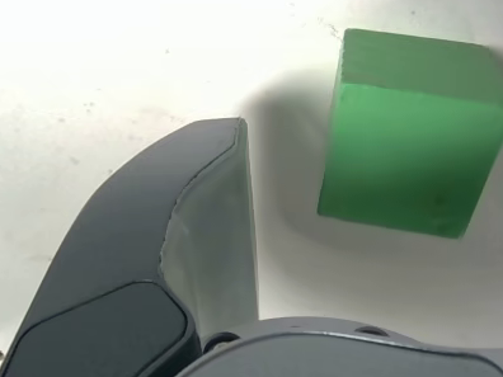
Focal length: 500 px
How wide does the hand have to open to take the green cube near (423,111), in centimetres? 3.9 centimetres
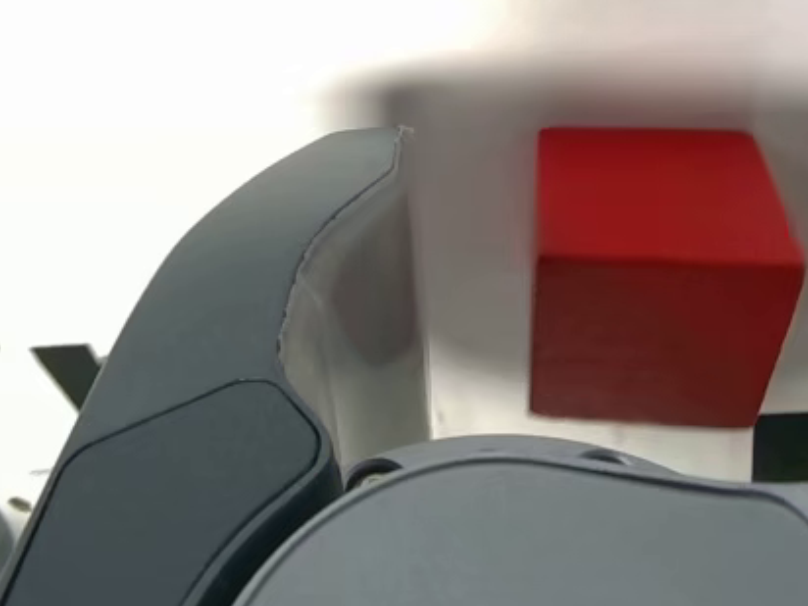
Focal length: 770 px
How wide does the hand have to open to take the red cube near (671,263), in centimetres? 3.8 centimetres
